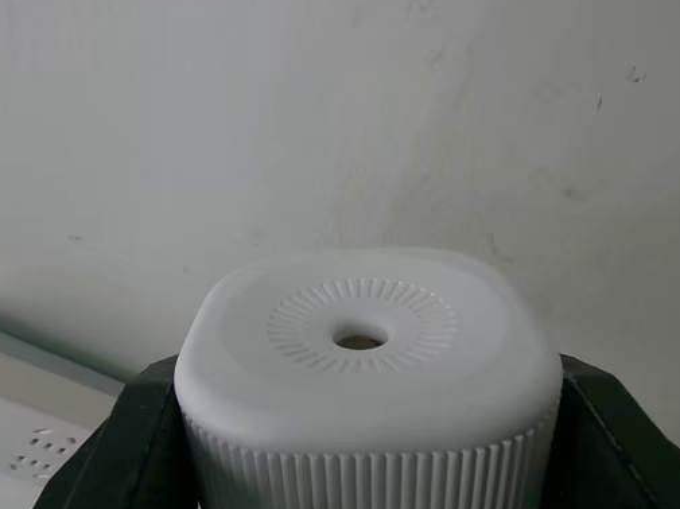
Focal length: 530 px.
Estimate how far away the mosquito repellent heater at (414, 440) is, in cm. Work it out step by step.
Actual size ≈ 4.8 cm
Endpoints: (190, 440), (550, 440)
Apparent size = 550 - 190 = 360 px
Distance from the camera = focal length · actual size / apparent size = 530 · 4.8 / 360 = 7.1 cm
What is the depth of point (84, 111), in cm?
15.4
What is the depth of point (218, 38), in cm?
13.9
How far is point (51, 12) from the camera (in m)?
0.14
